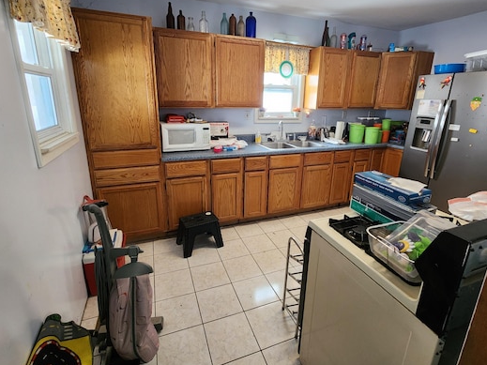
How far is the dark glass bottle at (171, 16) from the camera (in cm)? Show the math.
Edge pixels: (170, 1), (170, 28)
Physical size ≈ 27.8 cm
Size in the image = 28 - 1 = 27 px
Focal length ≈ 240 px
Depth = focal length × physical size / size in the image = 240 × 27.8 / 27 = 247.1 cm
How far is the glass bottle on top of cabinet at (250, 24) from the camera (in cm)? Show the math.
Edge pixels: (250, 11), (250, 37)
Physical size ≈ 30.3 cm
Size in the image = 37 - 11 = 26 px
Depth = focal length × physical size / size in the image = 240 × 30.3 / 26 = 279.7 cm
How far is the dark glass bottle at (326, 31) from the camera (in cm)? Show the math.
Edge pixels: (325, 20), (325, 46)
Physical size ≈ 35.7 cm
Size in the image = 46 - 20 = 26 px
Depth = focal length × physical size / size in the image = 240 × 35.7 / 26 = 329.5 cm
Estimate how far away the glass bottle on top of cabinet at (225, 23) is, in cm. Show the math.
Edge pixels: (224, 12), (224, 34)
Physical size ≈ 25.0 cm
Size in the image = 34 - 12 = 22 px
Depth = focal length × physical size / size in the image = 240 × 25.0 / 22 = 272.7 cm
